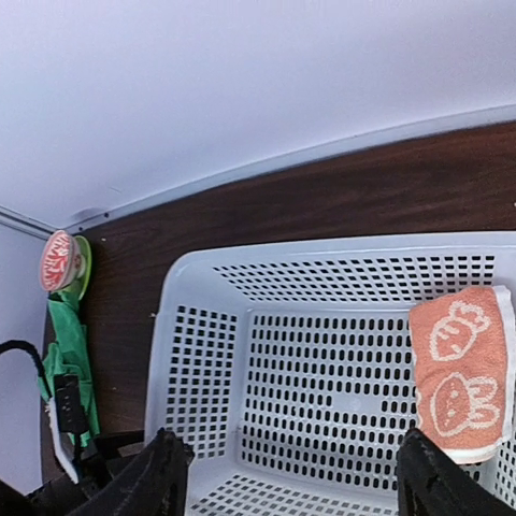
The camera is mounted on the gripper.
When the white basket seen at (282, 362) is moved to the peach-orange bunny-print towel seen at (463, 332), does it go right or left in the photo?
right

Seen from the camera, does the peach-orange bunny-print towel seen at (463, 332) have to move closer or farther to get over to the white basket seen at (282, 362)?
farther

